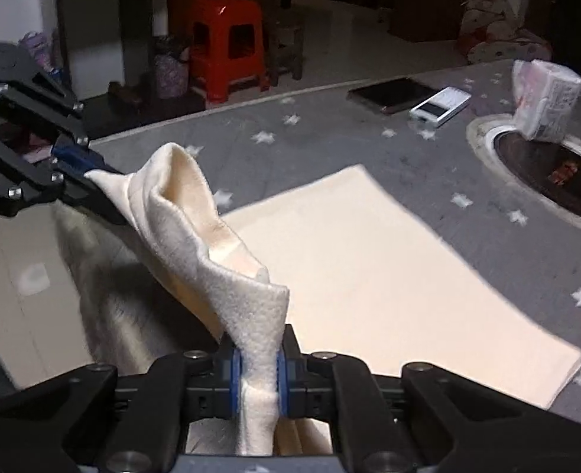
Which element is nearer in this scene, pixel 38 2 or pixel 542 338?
pixel 542 338

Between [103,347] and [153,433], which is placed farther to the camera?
[103,347]

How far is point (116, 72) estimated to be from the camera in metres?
1.907

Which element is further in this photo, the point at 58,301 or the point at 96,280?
the point at 58,301

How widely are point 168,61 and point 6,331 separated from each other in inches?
53.78

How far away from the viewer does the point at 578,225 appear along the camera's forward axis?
0.441 meters

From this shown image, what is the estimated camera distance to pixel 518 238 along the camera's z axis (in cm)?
40.5

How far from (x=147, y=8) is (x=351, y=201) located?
1724 mm

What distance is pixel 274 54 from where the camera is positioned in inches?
88.48

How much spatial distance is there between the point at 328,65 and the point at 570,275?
8.678 ft

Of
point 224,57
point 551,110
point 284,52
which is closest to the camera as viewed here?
point 551,110

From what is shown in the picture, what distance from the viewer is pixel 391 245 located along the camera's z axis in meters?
0.368

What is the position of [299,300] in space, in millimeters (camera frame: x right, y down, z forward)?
(6, 45, 308)

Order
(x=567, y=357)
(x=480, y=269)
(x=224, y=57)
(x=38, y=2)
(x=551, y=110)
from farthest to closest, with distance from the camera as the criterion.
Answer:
(x=224, y=57)
(x=38, y=2)
(x=551, y=110)
(x=480, y=269)
(x=567, y=357)

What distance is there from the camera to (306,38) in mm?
3226

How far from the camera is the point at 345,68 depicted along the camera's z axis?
107.91 inches

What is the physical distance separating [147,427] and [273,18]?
8.087ft

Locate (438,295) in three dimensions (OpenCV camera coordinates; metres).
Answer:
(0.116, 0.045, 0.328)

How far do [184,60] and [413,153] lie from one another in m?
1.685

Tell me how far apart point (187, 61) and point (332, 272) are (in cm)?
187.8

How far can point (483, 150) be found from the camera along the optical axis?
1.798ft

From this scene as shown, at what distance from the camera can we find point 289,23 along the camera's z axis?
7.563 feet

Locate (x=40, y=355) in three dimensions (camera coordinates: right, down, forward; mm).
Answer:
(-632, 308, 964)
